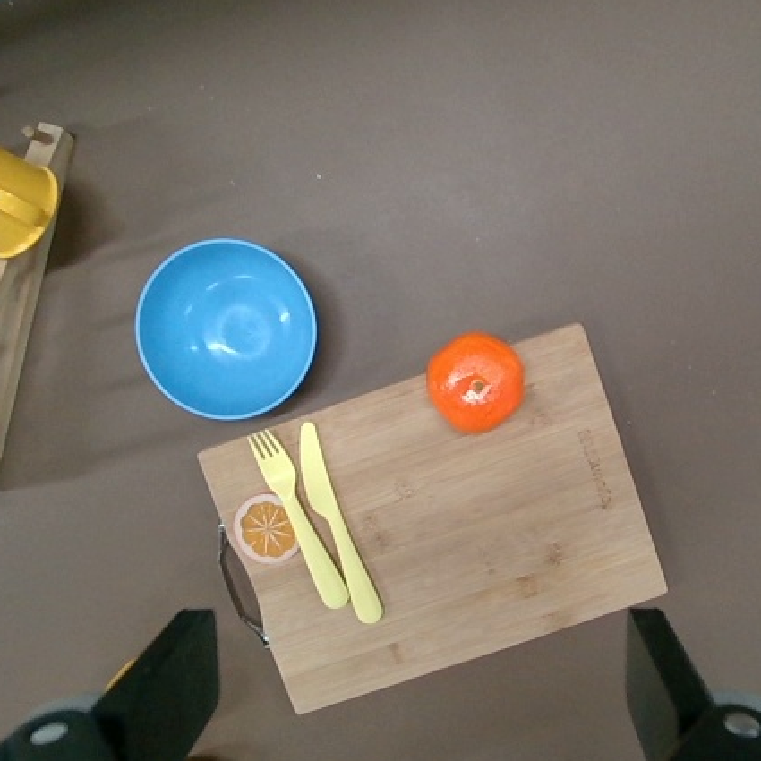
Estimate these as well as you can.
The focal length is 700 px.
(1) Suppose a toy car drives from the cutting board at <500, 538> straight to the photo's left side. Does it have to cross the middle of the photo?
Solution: Yes
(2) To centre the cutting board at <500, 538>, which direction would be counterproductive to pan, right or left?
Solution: Left
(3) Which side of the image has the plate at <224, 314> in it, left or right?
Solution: Left
